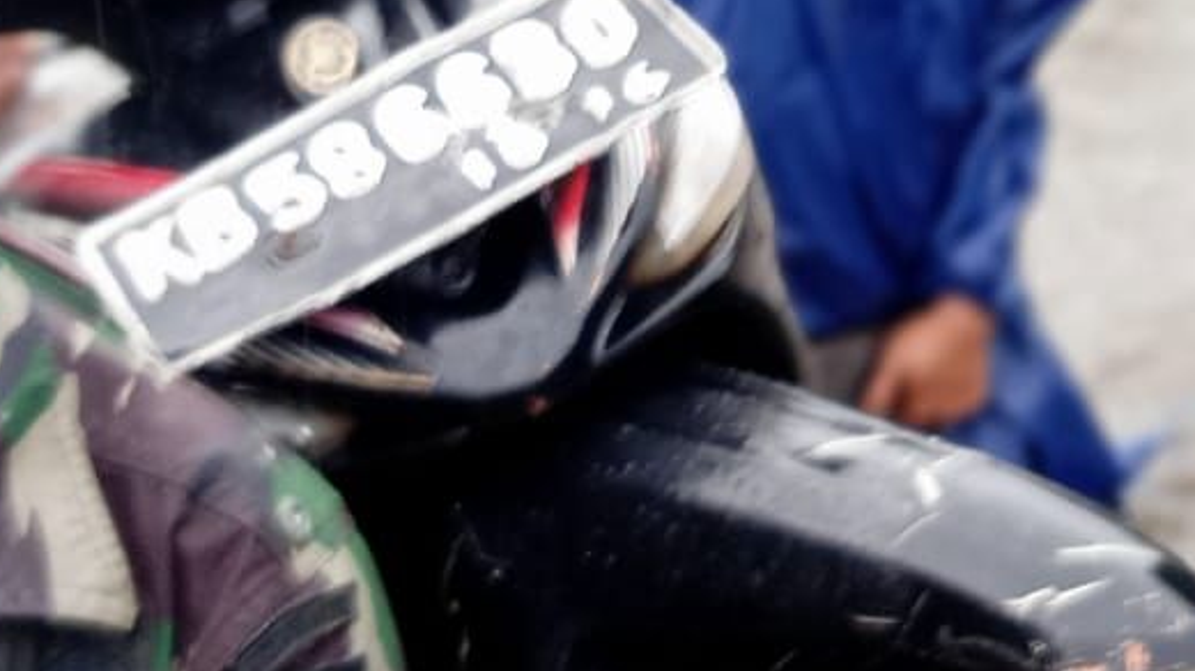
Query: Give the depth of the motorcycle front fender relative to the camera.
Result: 1.47 m.
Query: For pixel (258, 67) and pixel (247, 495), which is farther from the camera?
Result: Pixel (258, 67).
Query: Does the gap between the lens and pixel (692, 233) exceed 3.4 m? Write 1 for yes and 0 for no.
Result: 0
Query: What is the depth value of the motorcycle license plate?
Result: 1.52 m.
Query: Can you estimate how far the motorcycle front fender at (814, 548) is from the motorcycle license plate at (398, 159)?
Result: 0.25 m.
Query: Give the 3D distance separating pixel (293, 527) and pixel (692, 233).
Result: 0.24 m.
